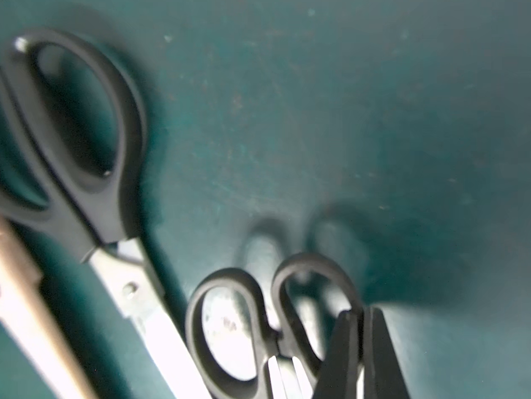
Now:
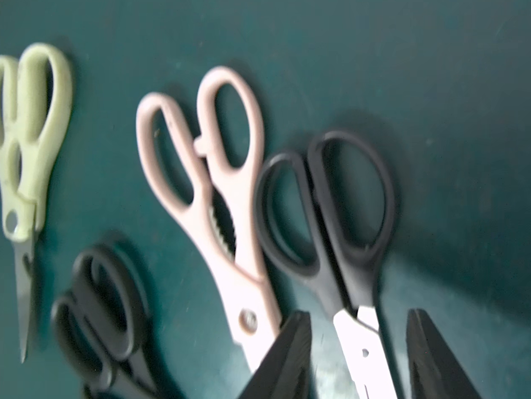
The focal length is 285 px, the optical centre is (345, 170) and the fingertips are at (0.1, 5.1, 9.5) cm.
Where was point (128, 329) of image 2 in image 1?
out of view
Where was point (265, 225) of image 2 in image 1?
out of view
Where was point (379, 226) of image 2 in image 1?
[116, 147]
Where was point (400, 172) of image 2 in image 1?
[140, 77]
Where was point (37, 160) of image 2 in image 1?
out of view
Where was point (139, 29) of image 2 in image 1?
out of view
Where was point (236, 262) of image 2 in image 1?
out of view
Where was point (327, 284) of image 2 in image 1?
[68, 224]
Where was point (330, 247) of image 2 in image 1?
[60, 181]
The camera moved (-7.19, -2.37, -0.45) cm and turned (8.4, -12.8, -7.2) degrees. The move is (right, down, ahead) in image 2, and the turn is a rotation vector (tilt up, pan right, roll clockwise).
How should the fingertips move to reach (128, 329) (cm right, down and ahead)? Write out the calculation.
Match in image 1: out of view, so can't triangulate
Depth by eye ≈ 16.4 cm
Right of the camera ≈ -12.6 cm
Down from the camera ≈ 8.6 cm
Offset = (right, down, depth) - fingertips = (-12.6, 8.6, 16.4) - (0.1, 5.1, 9.5) = (-12.7, 3.5, 6.9) cm
Between the fingers? no
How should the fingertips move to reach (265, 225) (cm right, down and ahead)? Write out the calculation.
Match in image 1: out of view, so can't triangulate
Depth by eye ≈ 14.1 cm
Right of the camera ≈ -4.0 cm
Down from the camera ≈ 2.5 cm
Offset = (right, down, depth) - fingertips = (-4.0, 2.5, 14.1) - (0.1, 5.1, 9.5) = (-4.1, -2.6, 4.6) cm
Between the fingers? no
